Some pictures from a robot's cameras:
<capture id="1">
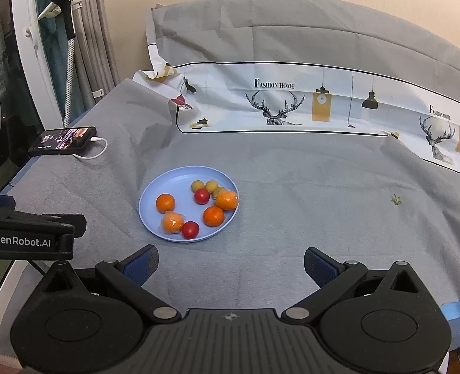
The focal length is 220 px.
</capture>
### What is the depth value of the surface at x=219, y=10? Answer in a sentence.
The range from the camera to the surface at x=219, y=10 is 56.1 centimetres.

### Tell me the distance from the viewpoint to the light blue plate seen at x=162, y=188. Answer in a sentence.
The depth of the light blue plate seen at x=162, y=188 is 47.3 centimetres.

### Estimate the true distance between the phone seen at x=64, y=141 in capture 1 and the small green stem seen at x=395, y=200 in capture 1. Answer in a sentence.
In the real scene, the phone seen at x=64, y=141 in capture 1 and the small green stem seen at x=395, y=200 in capture 1 are separated by 73.6 centimetres, point to point.

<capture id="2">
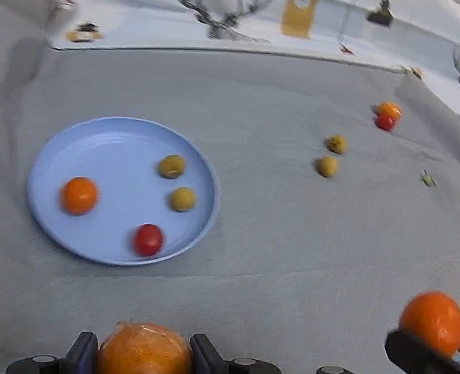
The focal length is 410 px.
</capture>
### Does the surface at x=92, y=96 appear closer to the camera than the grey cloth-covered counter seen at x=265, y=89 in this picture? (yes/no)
Yes

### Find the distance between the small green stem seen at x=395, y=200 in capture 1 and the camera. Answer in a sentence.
In camera coordinates, the small green stem seen at x=395, y=200 in capture 1 has a depth of 42.8 centimetres.

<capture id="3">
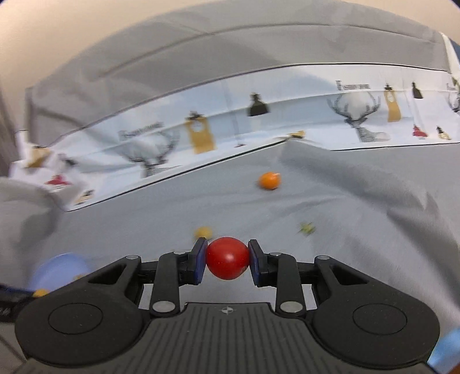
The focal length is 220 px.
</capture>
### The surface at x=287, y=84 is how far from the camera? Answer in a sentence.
The surface at x=287, y=84 lies at roughly 50.6 centimetres from the camera.

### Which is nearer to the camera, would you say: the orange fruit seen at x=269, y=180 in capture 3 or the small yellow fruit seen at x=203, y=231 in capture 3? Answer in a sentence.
Comparing the orange fruit seen at x=269, y=180 in capture 3 with the small yellow fruit seen at x=203, y=231 in capture 3, the nearer to the camera is the small yellow fruit.

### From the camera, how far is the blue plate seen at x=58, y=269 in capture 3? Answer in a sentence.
The range from the camera to the blue plate seen at x=58, y=269 in capture 3 is 32.4 centimetres.

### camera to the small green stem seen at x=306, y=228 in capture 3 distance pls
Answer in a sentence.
The small green stem seen at x=306, y=228 in capture 3 appears at a camera distance of 34.2 centimetres.

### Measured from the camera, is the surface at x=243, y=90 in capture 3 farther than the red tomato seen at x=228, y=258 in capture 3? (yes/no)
Yes

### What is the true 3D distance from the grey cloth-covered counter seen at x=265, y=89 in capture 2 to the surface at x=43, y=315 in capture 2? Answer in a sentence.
The direct distance between the grey cloth-covered counter seen at x=265, y=89 in capture 2 and the surface at x=43, y=315 in capture 2 works out to 46.3 centimetres.

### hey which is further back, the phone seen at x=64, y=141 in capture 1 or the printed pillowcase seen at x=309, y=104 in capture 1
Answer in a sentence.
Seen from the camera, of the phone seen at x=64, y=141 in capture 1 and the printed pillowcase seen at x=309, y=104 in capture 1 the further one is the printed pillowcase.

